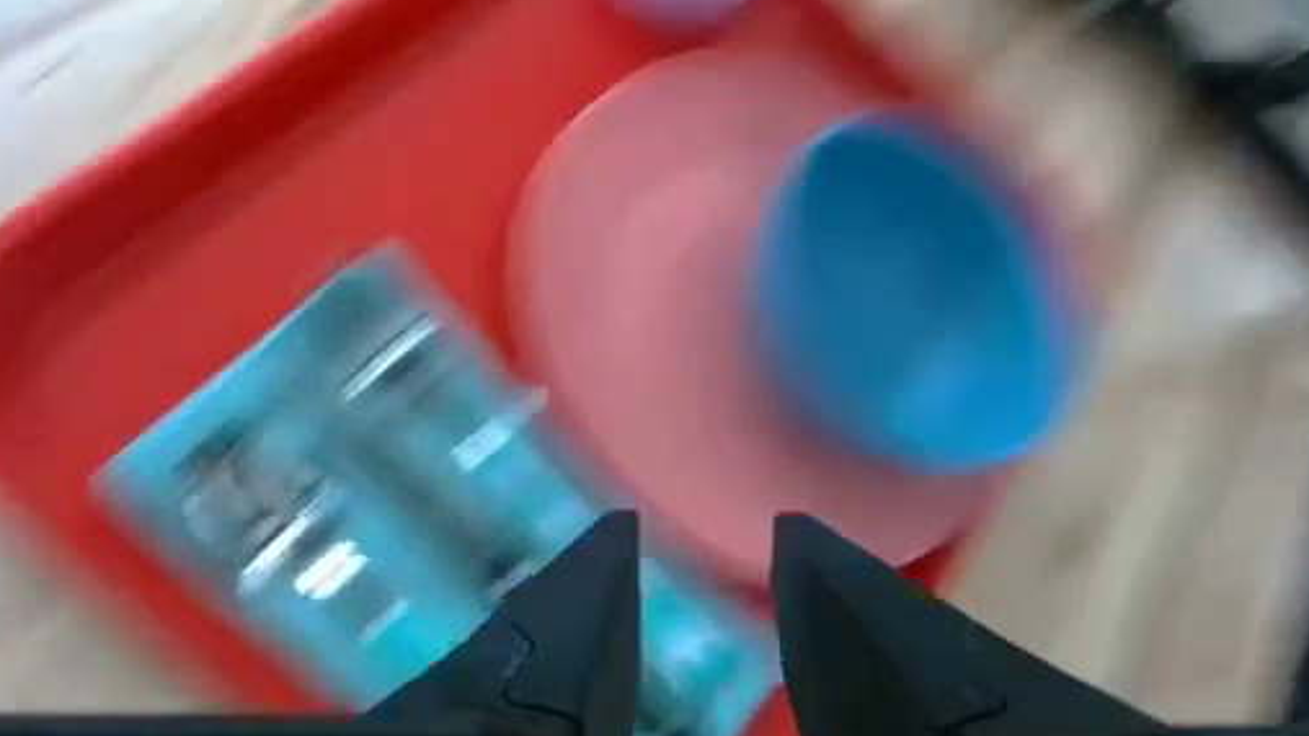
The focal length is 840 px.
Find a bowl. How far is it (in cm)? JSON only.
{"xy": [912, 316], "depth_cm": 38.6}
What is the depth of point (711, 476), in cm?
34.1
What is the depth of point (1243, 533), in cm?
44.7
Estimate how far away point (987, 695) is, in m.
0.061
